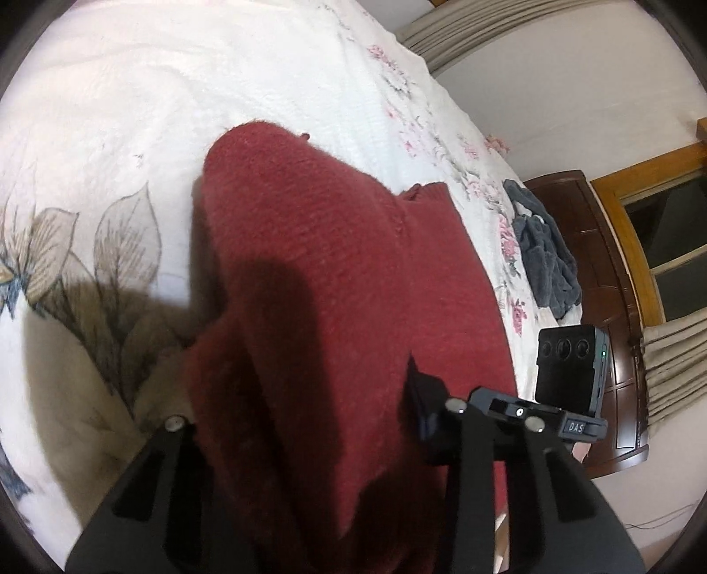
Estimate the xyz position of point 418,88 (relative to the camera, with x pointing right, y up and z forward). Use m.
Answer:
(0.167, 0.542, 0.564)

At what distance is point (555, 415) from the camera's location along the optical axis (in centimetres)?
15.1

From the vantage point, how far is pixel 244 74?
162 millimetres

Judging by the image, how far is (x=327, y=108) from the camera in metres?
0.240

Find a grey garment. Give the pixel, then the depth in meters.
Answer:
[546,252], 0.731 meters

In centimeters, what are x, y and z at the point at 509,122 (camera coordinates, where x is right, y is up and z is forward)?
(105.8, 115.9, 138.7)

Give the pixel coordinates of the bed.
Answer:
(133,133)

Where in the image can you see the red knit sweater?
(336, 274)

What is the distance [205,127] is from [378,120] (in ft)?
0.934

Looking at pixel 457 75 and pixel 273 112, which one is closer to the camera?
pixel 273 112

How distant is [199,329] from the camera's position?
0.297ft

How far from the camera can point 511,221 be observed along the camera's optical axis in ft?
2.740

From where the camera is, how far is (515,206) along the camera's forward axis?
929 mm

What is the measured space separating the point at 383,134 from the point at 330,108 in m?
0.104

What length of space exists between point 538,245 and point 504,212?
0.207 meters

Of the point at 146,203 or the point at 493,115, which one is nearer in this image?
the point at 146,203

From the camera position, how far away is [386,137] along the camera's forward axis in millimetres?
330

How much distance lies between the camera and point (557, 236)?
88.6 cm

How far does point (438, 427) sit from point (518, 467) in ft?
0.104

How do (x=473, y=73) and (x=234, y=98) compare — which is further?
(x=473, y=73)

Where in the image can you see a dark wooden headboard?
(606, 274)
